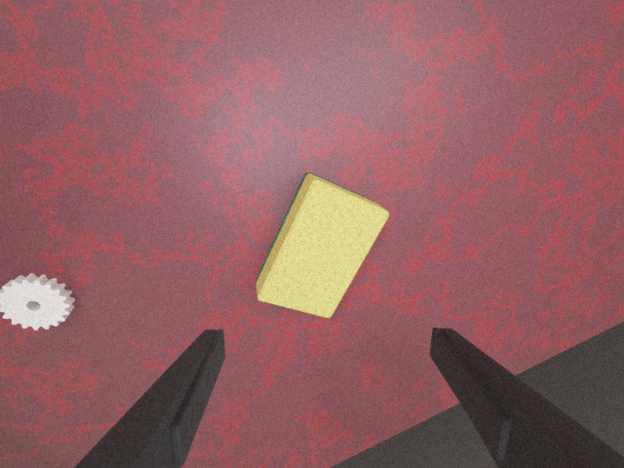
<question>How far away from the fingertips is the spot at column 325, row 122?
A: 105 mm
B: 151 mm
C: 313 mm
D: 218 mm</question>
<answer>B: 151 mm</answer>
<question>How far do the fingertips need to slide left or right to match up with the gear?
A: left by 186 mm
B: right by 186 mm</question>
<answer>A: left by 186 mm</answer>
<question>Along the tool's pointing axis, how far past the tip is the gear?
A: 61 mm
B: 94 mm</question>
<answer>B: 94 mm</answer>
<question>Would the sponge remain out ahead of the end effector after it moves 50 mm forward?
A: Yes
B: No</question>
<answer>A: Yes</answer>
<question>how to center the jaws on the spot at column 439, row 120? left or right, up or down, how much
A: left by 94 mm and up by 94 mm
B: right by 94 mm and down by 94 mm
C: right by 94 mm and up by 94 mm
D: left by 94 mm and down by 94 mm</question>
<answer>C: right by 94 mm and up by 94 mm</answer>
<question>Give me the in-plane correction for aiming the gripper at the spot at column 90, row 228.
A: right by 151 mm and down by 21 mm
B: left by 151 mm and up by 21 mm
C: left by 151 mm and down by 21 mm
D: right by 151 mm and up by 21 mm</question>
<answer>B: left by 151 mm and up by 21 mm</answer>
<question>How far off is the spot at column 439, row 120 from whoever took this picture?
A: 225 mm
B: 116 mm</question>
<answer>A: 225 mm</answer>
